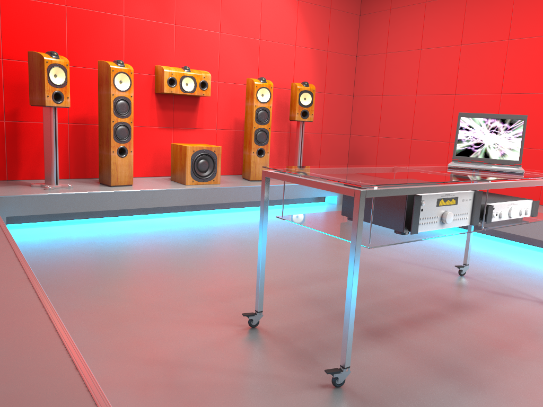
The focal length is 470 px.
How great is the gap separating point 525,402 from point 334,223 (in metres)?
0.89

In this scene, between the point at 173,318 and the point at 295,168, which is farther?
the point at 173,318

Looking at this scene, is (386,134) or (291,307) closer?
(291,307)

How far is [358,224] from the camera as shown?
1.49 metres

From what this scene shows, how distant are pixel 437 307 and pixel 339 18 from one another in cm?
442

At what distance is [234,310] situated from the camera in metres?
2.17

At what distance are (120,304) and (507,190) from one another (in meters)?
3.85

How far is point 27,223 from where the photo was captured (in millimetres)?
3600

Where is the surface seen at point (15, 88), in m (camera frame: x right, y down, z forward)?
(-2.14, -0.96, 3.92)

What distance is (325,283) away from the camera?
2611mm

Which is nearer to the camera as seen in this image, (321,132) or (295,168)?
(295,168)

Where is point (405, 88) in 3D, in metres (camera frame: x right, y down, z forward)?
(1.56, -1.34, 5.45)

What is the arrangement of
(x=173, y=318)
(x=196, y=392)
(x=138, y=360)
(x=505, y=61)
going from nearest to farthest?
1. (x=196, y=392)
2. (x=138, y=360)
3. (x=173, y=318)
4. (x=505, y=61)

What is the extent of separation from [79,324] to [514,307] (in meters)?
2.09

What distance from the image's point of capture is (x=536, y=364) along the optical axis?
5.97 ft

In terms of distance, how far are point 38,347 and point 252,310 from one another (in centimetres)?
109

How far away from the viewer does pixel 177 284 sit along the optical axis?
2474mm

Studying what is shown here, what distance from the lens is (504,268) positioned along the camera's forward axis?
310 cm

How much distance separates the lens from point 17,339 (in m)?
1.28

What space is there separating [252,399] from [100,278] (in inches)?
52.7

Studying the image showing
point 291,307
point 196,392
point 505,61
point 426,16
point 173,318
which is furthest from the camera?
point 426,16

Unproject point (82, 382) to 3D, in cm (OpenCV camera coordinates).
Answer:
(-44, 42, 109)

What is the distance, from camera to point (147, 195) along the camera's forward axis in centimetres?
392
